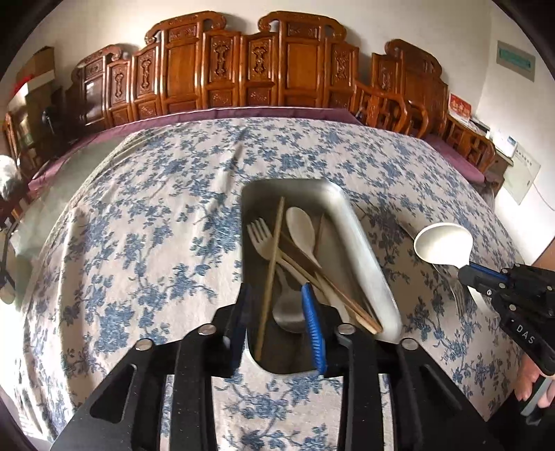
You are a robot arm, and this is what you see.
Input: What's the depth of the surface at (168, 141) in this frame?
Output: 0.456 m
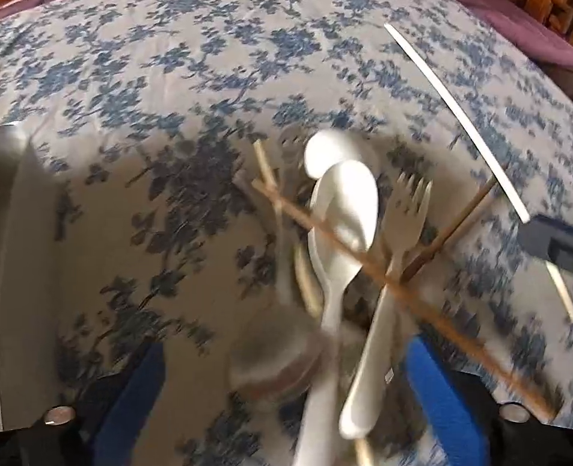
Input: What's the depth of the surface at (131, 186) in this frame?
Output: 0.212 m
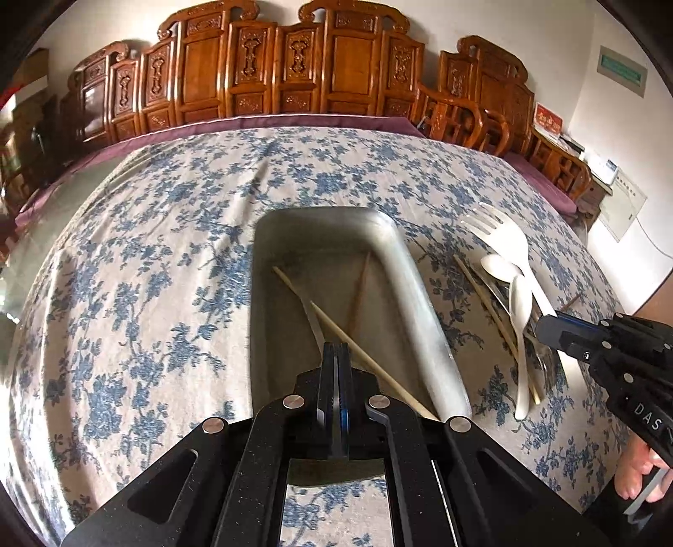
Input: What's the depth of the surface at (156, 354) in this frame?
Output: 0.177 m
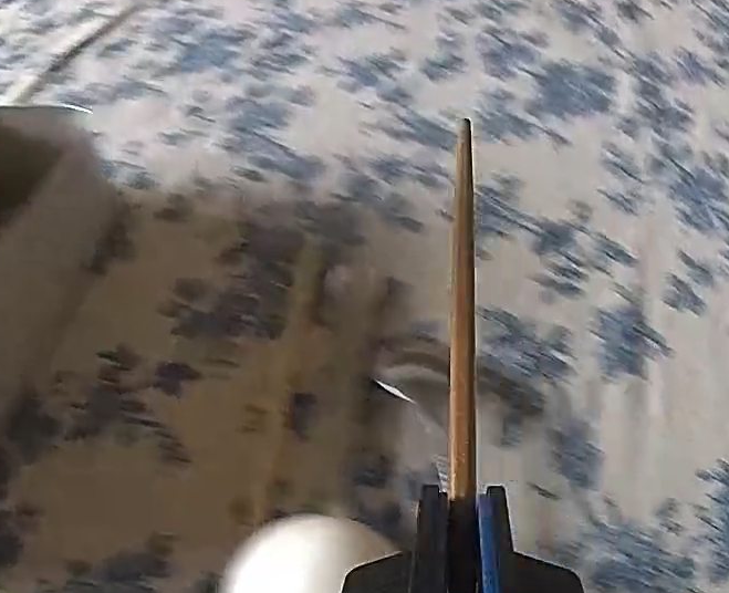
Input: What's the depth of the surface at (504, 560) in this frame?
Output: 0.089 m
